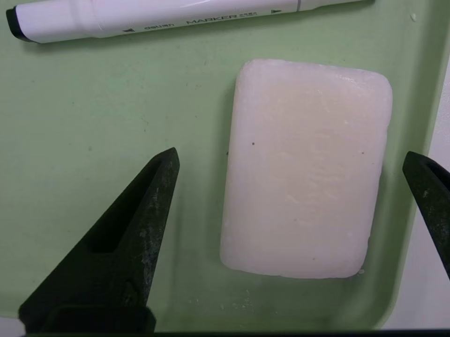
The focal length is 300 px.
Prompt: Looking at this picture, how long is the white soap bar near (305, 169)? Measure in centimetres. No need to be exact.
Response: It's 8 centimetres long.

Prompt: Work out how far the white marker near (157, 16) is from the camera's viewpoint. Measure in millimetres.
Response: Roughly 120 millimetres from the viewpoint.

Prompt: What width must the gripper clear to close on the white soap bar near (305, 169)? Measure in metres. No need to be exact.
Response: My estimate is 0.06 metres.

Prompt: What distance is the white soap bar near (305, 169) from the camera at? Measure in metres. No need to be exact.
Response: It's roughly 0.12 metres from the lens.

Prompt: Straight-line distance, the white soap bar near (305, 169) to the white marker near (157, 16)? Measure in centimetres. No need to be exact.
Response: I'd say 9 centimetres.

